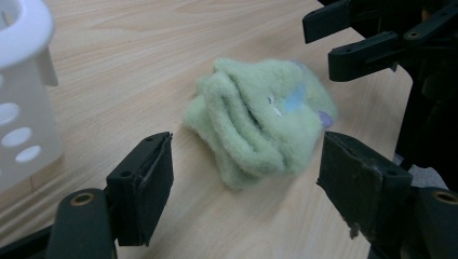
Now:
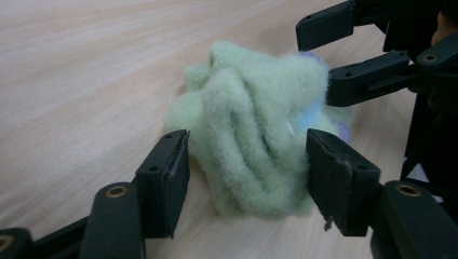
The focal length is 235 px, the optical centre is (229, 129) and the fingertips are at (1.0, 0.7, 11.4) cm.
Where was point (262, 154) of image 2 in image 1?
[250, 125]
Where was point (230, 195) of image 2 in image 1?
[236, 165]
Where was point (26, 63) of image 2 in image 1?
[82, 80]
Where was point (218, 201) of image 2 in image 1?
[225, 174]
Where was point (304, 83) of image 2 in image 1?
[279, 76]
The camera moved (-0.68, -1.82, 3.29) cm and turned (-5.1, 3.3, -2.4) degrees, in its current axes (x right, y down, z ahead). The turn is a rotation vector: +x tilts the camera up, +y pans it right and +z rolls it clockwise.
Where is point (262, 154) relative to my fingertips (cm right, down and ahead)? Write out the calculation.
Same point in image 1: (250, 125)
Lens distortion: small
Corrected for the turn = (250, 125) rotated by (5.1, -3.3, 2.4) degrees = (237, 105)
Parallax in y = 105 - 154 = -49 px
Pixels from centre = 105 - 129 = -24 px
Depth = (focal length · move down - pixels from centre · move ahead) / parallax = (235 · (-1.82) - (-24) · 3.29) / (-49) = (-427.7 - (-78.96)) / (-49) = -348.74 / (-49) = 7.1 cm
Right of the camera = (x - centre x) · depth / focal length = (262 - 229) · 7.1 / 235 = 1.0 cm
Down from the camera = (y - centre y) · depth / focal length = (154 - 129) · 7.1 / 235 = 0.8 cm
Offset = (right, down, depth) - fingertips = (1.0, 0.8, 7.1) - (1.0, 0.7, 11.4) = (0.0, 0.1, -4.3) cm
Would the fingertips close on that exact spot? maybe
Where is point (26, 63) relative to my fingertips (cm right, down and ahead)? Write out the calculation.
Same point in image 1: (82, 80)
Lens distortion: small
Corrected for the turn = (82, 80) rotated by (5.1, -3.3, 2.4) degrees = (61, 48)
Parallax in x = 61 - 26 = 35 px
Pixels from centre = 61 - 229 = -168 px
Depth = (focal length · move right - pixels from centre · move ahead) / parallax = (235 · (-0.68) - (-168) · 3.29) / 35 = (-159.8 - (-552.72)) / 35 = 392.92 / 35 = 11.2 cm
Right of the camera = (x - centre x) · depth / focal length = (26 - 229) · 11.2 / 235 = -9.7 cm
Down from the camera = (y - centre y) · depth / focal length = (63 - 129) · 11.2 / 235 = -3.1 cm
Offset = (right, down, depth) - fingertips = (-9.7, -3.1, 11.2) - (1.0, 0.7, 11.4) = (-10.7, -3.8, -0.2) cm
Would the fingertips close on that exact spot? no
